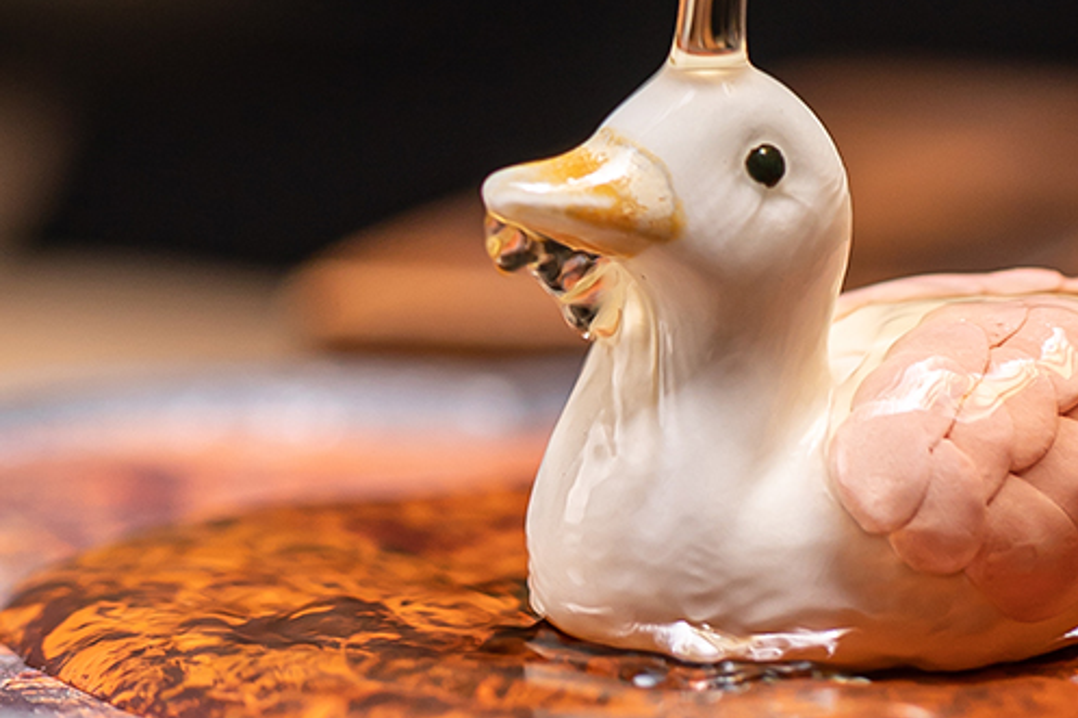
Actual length of the duck beak, please. (in centimeters) Answer in a sentence. The maximum extent of the duck beak is roughly 1.2 cm.
Give your best guess for how wide the duck head is. (in centimeters) Answer in a sentence. Width-wise, the duck head comes in at 1.7 cm.
The duck beak — how wide is it in reality in centimeters? Answer in a sentence. From the image, the width of the duck beak is estimated at 0.7 cm.
If you stretched a string from the duck beak at pixel (588,198) straight to the duck head at pixel (684,202), how long would it be in centimeters? Answer in a sentence. distance from the duck beak at pixel (588,198) to the duck head at pixel (684,202) is roughly 0.7 cm
How far off is the duck beak from whoever took this picture in centimeters? Answer in a sentence. Looking through the camera, the duck beak is about 24.8 cm away.
